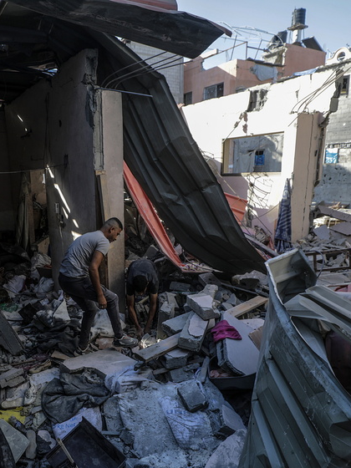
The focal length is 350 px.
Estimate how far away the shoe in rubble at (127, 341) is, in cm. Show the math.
Endpoints: (114, 339), (138, 343)
True span ≈ 31.1 cm
Apparent span = √((138 − 114)² + (343 − 339)²) = 24 px
Depth = focal length × true span ÷ apparent span = 350 × 31.1 ÷ 24 = 453.5 cm
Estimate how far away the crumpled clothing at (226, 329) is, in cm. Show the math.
Endpoints: (211, 333), (239, 333)
True span ≈ 32.2 cm
Apparent span = 239 − 211 = 28 px
Depth = focal length × true span ÷ apparent span = 350 × 32.2 ÷ 28 = 402.5 cm
